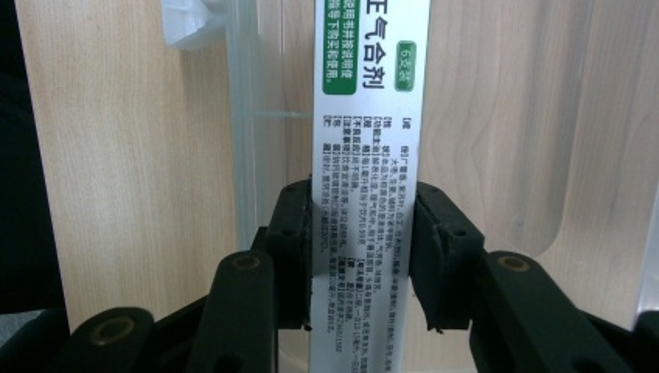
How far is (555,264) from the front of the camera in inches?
8.67

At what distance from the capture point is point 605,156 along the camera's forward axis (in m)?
0.21

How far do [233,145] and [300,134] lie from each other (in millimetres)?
39

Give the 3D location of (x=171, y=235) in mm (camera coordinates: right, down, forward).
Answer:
(-94, 29, 202)

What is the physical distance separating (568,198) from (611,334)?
0.18 metres

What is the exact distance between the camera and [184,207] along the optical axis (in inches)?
7.83

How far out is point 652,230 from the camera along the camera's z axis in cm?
21.9

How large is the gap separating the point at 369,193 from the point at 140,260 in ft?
0.57

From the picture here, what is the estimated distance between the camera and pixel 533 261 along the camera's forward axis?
6.9 centimetres

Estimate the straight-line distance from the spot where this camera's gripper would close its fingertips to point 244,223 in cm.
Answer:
10.9

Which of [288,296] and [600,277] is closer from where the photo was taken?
[288,296]

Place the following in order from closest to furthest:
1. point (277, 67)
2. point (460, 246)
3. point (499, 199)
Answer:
point (460, 246)
point (277, 67)
point (499, 199)

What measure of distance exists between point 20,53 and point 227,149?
0.546 feet

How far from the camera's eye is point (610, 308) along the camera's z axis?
0.23 meters

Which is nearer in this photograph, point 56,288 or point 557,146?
point 557,146

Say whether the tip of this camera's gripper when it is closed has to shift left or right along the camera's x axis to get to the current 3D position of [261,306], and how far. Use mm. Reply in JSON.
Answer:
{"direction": "left", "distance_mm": 20}

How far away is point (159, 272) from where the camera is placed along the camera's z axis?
8.11 inches

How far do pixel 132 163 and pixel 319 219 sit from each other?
14.9 centimetres

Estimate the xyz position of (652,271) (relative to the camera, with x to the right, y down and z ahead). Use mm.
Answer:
(217, 56, 225)

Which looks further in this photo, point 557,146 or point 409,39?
point 557,146

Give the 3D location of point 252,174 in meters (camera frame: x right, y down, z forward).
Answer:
(-0.044, -0.007, 0.197)

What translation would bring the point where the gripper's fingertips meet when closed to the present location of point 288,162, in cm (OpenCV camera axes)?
(-3.2, -2.3, 8.5)

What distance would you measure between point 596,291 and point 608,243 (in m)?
0.03

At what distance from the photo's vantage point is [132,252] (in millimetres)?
203

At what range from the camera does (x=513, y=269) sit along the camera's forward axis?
6.7 centimetres

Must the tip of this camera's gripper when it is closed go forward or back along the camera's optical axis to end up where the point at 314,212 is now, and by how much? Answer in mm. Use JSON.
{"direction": "back", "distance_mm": 19}

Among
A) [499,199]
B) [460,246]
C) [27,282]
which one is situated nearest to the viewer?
[460,246]
